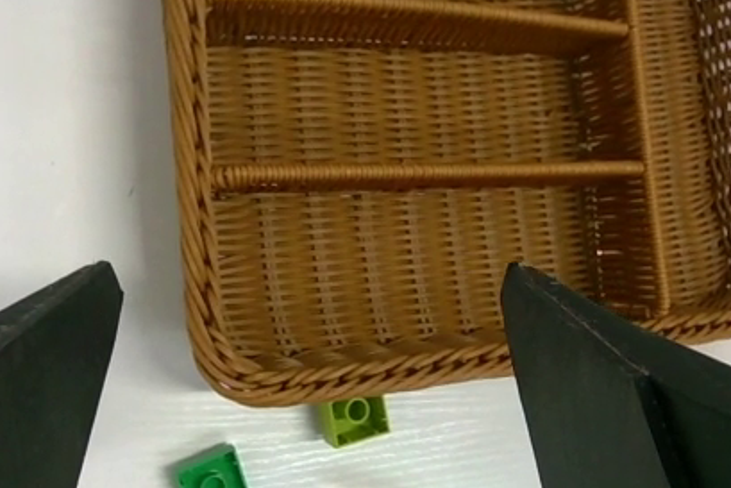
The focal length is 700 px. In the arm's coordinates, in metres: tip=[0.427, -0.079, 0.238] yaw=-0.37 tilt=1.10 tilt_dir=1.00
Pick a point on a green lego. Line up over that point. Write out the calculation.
Green lego: at (211, 481)
Going straight down, the gripper lands at: (184, 304)
Gap right in the picture ≈ 0.026 m
Gap up in the picture ≈ -0.086 m
Picture right, in the arm's axes = (cos(yaw), sin(yaw)) = (cos(-0.37), sin(-0.37)) = (0.932, -0.362)
Picture up, in the arm's axes = (-sin(yaw), cos(yaw)) = (0.362, 0.932)
Move = gap right × picture right + gap up × picture up = 0.026 × (0.932, -0.362) + (-0.086) × (0.362, 0.932) = (-0.007, -0.090) m
Goal = tip + move = (0.427, -0.079) + (-0.007, -0.090) = (0.420, -0.169) m
Distance to move = √((-0.007)² + (-0.090)²) = 0.090 m
Already lined up (within 0.02 m)? 0.090 ≥ 0.02, so no
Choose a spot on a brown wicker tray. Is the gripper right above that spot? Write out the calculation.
Brown wicker tray: at (465, 56)
Going straight down, the gripper lands at: (184, 304)
Gap right in the picture ≈ 0.172 m
Gap up in the picture ≈ 0.153 m
Picture right, in the arm's axes = (cos(yaw), sin(yaw)) = (cos(-0.37), sin(-0.37)) = (0.932, -0.362)
Picture up, in the arm's axes = (-sin(yaw), cos(yaw)) = (0.362, 0.932)
Move = gap right × picture right + gap up × picture up = 0.172 × (0.932, -0.362) + 0.153 × (0.362, 0.932) = (0.216, 0.080) m
Goal = tip + move = (0.427, -0.079) + (0.216, 0.080) = (0.643, 0.001) m
Distance to move = √(0.216² + 0.080²) = 0.230 m
Lined up (within 0.02 m)? 0.230 ≥ 0.02, so no
